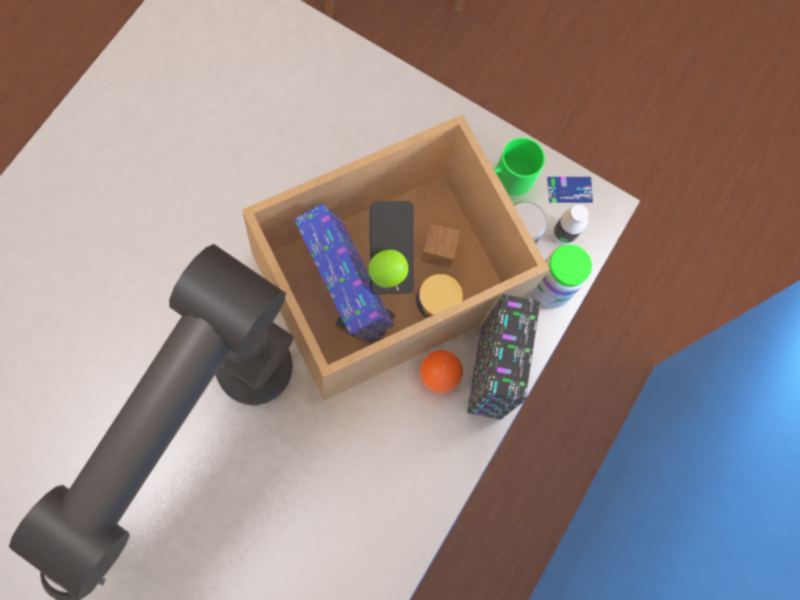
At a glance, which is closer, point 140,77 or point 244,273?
point 244,273

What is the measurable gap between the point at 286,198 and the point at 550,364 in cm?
118.3

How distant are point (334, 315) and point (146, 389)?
54.1 centimetres

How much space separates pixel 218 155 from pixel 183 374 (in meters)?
0.678

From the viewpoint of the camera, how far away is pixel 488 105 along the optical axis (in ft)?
8.725

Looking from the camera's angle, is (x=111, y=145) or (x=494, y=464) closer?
(x=111, y=145)

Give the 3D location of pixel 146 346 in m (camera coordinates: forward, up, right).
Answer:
(1.632, -0.081, -0.443)

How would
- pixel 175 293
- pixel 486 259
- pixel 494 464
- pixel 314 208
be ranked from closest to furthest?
pixel 175 293
pixel 314 208
pixel 486 259
pixel 494 464

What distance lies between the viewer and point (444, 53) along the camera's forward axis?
2.693 m

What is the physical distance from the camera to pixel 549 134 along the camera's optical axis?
2650mm

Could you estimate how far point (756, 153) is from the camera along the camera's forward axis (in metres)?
2.686

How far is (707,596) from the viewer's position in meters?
1.299

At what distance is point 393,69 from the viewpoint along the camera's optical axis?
1815 millimetres

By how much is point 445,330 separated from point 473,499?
925 millimetres

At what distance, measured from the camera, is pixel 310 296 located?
1.677m

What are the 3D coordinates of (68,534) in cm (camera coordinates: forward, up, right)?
(117.4, -29.5, -41.7)

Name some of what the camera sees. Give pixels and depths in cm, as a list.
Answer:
- box (504,357): 146.1 cm

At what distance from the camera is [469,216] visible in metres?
1.719
